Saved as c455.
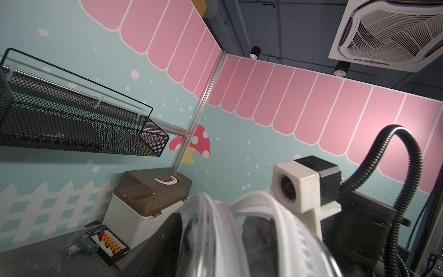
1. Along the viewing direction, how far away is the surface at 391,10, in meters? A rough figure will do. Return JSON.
{"estimate_m": 1.37}
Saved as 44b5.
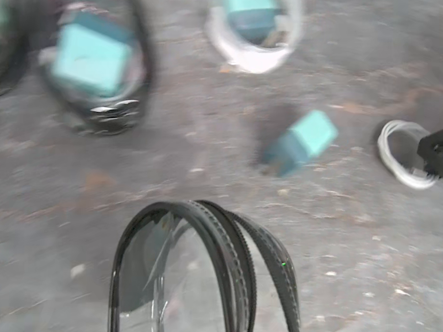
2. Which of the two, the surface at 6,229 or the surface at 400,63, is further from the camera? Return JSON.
{"estimate": "surface at 400,63"}
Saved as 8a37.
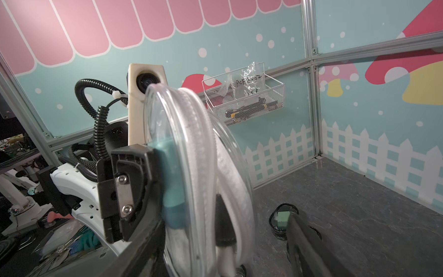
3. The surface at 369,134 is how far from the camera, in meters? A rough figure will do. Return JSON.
{"estimate_m": 0.60}
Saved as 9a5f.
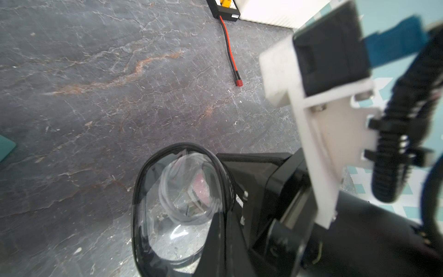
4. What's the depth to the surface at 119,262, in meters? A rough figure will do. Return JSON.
{"estimate_m": 0.15}
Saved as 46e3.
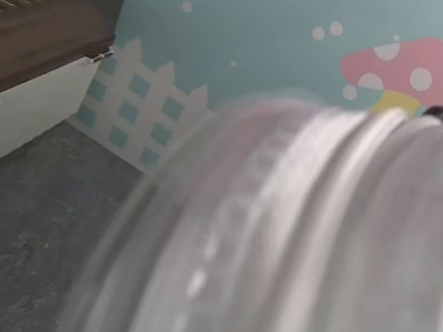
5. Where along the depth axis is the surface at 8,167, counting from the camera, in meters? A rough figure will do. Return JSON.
{"estimate_m": 0.72}
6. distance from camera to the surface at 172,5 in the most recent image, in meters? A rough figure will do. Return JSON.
{"estimate_m": 0.75}
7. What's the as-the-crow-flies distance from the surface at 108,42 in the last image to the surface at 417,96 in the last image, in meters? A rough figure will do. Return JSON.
{"estimate_m": 0.47}
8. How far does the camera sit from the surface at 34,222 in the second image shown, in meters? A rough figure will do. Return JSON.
{"estimate_m": 0.22}
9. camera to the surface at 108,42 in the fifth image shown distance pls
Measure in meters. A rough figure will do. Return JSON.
{"estimate_m": 0.78}
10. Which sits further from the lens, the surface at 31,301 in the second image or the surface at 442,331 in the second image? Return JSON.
{"estimate": "surface at 442,331 in the second image"}
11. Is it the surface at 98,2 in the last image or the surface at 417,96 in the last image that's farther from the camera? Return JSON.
{"estimate": "surface at 98,2 in the last image"}
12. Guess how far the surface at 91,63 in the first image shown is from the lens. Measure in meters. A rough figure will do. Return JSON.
{"estimate_m": 0.46}
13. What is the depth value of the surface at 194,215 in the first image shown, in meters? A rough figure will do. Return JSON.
{"estimate_m": 0.09}
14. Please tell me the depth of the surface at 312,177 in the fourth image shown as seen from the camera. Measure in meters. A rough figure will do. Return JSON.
{"estimate_m": 0.08}
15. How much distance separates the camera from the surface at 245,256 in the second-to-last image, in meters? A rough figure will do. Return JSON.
{"estimate_m": 0.06}
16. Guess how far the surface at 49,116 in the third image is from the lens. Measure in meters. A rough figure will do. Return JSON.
{"estimate_m": 0.54}
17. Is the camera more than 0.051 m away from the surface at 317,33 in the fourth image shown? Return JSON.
{"estimate": true}
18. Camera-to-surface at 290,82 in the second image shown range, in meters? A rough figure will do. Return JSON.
{"estimate_m": 0.30}
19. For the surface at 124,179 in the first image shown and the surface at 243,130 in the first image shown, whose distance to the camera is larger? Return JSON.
{"estimate": "surface at 243,130 in the first image shown"}
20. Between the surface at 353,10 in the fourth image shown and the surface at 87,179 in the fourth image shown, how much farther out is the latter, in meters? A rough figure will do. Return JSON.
{"estimate_m": 0.09}
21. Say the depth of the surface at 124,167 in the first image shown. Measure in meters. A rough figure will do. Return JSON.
{"estimate_m": 0.66}
